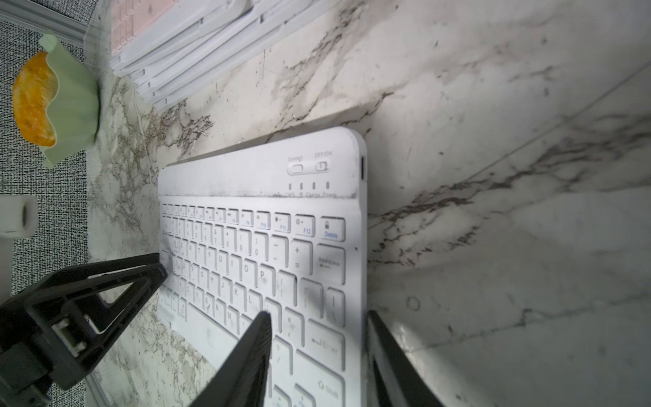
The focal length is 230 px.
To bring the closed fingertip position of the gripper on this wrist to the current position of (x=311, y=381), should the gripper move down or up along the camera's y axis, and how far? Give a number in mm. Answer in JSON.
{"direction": "down", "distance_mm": 28}

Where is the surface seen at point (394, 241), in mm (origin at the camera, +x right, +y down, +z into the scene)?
(34, 18, 101)

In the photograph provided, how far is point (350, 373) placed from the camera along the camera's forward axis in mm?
92

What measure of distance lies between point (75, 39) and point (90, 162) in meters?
0.32

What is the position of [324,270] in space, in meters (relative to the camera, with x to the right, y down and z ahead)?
(0.003, 0.030, 0.101)

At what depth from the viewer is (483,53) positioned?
81 mm

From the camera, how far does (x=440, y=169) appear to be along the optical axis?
0.09 m

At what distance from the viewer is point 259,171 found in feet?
0.43

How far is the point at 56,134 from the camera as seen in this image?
381 millimetres

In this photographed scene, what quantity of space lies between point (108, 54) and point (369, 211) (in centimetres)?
55.6

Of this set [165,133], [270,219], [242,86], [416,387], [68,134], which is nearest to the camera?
[416,387]

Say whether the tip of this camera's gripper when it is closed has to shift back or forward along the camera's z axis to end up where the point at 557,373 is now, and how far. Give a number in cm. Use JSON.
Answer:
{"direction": "back", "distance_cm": 2.5}

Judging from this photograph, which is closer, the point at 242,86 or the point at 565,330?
the point at 565,330

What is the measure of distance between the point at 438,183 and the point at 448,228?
0.055ft

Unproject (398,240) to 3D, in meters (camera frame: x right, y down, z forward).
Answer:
(0.036, 0.018, 0.099)

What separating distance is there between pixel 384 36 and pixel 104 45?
1.871 ft

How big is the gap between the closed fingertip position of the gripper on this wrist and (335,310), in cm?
0.9

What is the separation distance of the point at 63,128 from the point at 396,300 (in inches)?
22.45

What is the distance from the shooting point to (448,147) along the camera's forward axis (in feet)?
0.29

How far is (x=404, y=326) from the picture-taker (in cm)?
9.8

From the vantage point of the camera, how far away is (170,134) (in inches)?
9.64

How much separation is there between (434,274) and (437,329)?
0.02 m

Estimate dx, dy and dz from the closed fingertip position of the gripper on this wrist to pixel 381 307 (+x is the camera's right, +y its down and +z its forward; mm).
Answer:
(29, -4, 9)

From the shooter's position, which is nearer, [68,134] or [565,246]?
[565,246]

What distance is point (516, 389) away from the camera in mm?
76

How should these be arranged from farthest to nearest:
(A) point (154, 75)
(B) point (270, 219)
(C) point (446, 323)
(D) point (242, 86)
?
(A) point (154, 75)
(D) point (242, 86)
(B) point (270, 219)
(C) point (446, 323)

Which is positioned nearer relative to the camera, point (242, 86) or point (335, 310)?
point (335, 310)
